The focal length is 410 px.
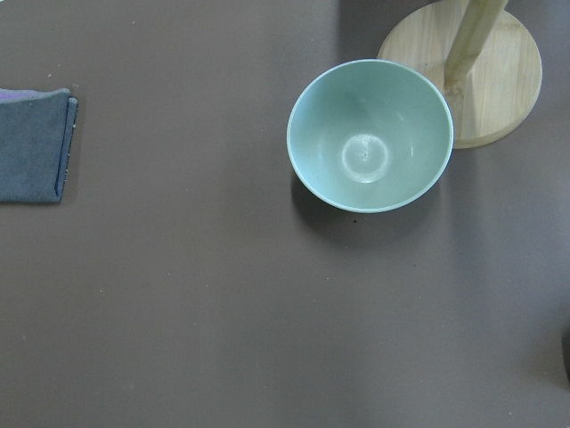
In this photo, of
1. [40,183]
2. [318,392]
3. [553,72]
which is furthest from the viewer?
[40,183]

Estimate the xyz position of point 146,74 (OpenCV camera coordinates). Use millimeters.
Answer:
(-152, -151, 450)

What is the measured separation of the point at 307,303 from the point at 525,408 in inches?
7.61

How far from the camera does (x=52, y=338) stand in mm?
403

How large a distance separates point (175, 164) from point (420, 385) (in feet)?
1.012

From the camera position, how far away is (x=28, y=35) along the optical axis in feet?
1.596

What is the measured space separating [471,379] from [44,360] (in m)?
0.393

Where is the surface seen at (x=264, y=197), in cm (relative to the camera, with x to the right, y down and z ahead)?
(-2.1, -1.5, 40.0)

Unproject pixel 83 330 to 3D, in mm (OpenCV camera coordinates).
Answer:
(-197, 114, 400)

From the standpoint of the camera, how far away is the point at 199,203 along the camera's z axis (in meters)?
0.409

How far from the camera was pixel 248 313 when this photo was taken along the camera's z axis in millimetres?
379

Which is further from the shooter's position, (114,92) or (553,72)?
(114,92)

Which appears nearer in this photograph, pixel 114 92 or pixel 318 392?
pixel 318 392

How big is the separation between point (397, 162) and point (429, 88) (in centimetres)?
6.9

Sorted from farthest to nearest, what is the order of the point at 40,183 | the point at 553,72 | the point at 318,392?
the point at 40,183 → the point at 553,72 → the point at 318,392

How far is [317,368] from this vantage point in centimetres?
36.0

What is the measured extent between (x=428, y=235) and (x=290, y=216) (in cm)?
12.7

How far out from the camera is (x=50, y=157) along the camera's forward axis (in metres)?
0.434

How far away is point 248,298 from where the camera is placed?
382 mm

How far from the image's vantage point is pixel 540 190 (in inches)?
14.26

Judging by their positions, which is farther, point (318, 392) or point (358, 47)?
point (358, 47)

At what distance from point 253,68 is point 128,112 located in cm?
14.3

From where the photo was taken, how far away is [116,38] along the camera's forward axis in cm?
46.6
